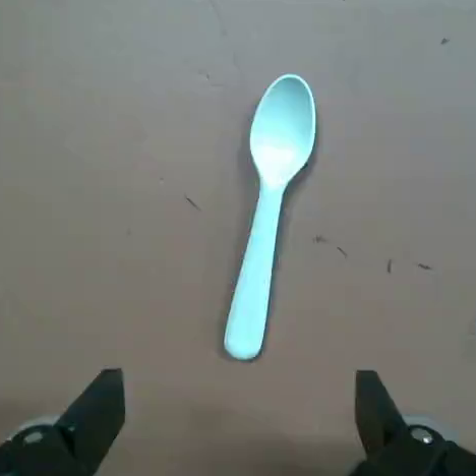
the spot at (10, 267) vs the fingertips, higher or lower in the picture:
higher
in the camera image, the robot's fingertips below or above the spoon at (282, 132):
below
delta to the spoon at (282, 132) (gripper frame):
1.7 cm to the right / 10.2 cm up / 6.3 cm forward
